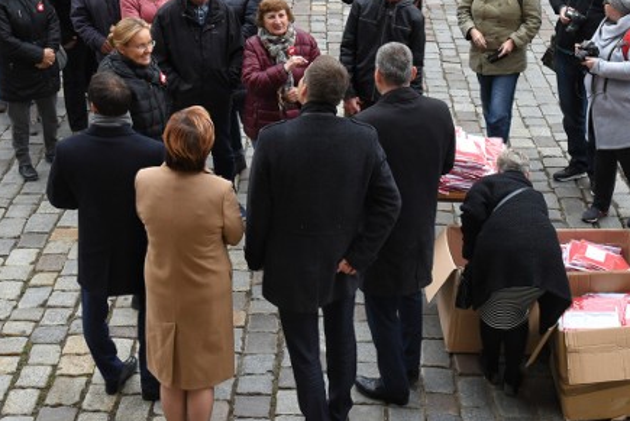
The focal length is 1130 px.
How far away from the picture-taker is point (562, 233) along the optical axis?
6.31m

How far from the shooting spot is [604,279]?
5.80m

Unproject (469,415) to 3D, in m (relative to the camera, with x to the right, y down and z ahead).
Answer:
(0.77, 1.01, 5.63)

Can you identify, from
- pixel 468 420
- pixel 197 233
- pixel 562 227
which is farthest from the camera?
pixel 562 227

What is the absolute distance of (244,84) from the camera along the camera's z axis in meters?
7.14

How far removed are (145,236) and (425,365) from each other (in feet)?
5.61

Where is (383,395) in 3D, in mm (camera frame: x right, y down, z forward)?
(343, 926, 5727)

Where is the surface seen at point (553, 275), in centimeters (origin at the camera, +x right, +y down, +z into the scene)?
(112, 30, 527)

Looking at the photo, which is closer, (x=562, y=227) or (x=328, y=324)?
(x=328, y=324)

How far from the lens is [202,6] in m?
7.17

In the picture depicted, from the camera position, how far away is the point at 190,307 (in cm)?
486

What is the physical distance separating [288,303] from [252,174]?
23.5 inches

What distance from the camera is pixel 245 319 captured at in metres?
6.45

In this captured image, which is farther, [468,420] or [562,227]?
[562,227]

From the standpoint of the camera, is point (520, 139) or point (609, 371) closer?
point (609, 371)

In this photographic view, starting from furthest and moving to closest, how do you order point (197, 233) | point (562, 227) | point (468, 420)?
point (562, 227), point (468, 420), point (197, 233)

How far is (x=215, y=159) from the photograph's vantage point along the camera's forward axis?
26.0 ft

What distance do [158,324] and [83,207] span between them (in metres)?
0.70

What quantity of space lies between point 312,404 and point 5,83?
4.03 meters

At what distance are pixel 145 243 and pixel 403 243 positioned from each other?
3.91ft

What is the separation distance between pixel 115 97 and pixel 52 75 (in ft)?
10.6

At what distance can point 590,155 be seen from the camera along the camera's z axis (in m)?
8.02

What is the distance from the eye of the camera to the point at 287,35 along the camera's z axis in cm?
696
